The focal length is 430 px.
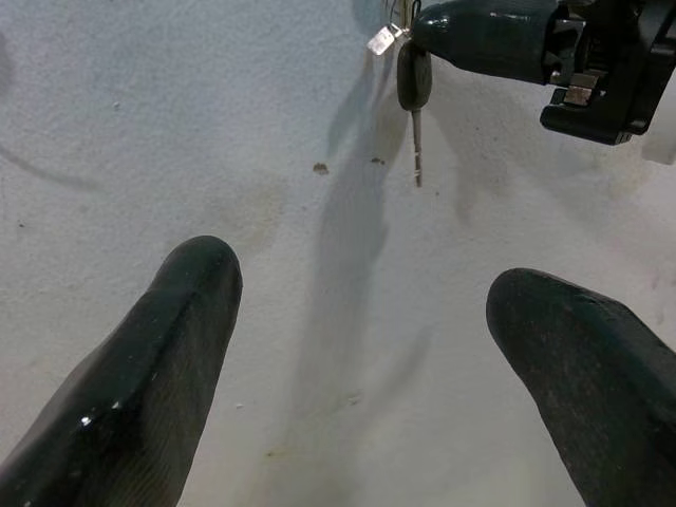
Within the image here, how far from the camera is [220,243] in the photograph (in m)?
0.10

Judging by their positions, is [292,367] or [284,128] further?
[292,367]

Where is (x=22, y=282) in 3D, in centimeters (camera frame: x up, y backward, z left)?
(-1.6, -22.7, 16.8)

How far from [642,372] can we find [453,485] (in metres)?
0.42

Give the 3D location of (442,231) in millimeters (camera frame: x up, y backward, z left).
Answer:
(14, -291, -69)

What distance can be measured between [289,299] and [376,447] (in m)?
0.17

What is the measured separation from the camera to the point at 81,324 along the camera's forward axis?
245 millimetres

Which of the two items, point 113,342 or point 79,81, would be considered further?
point 79,81

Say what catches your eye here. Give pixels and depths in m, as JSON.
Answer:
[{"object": "black-headed key", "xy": [414, 90], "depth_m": 0.230}]

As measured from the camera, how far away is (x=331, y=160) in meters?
0.25

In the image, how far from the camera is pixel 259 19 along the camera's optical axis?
207 millimetres

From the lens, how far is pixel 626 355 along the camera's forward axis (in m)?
0.07

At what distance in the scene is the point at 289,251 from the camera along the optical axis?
265 millimetres

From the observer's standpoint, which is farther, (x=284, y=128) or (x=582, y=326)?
(x=284, y=128)

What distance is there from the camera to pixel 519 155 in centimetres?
28.1

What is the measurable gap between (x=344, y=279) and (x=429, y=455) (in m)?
0.21

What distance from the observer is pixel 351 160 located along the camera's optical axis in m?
0.25

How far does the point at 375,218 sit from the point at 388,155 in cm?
4.0
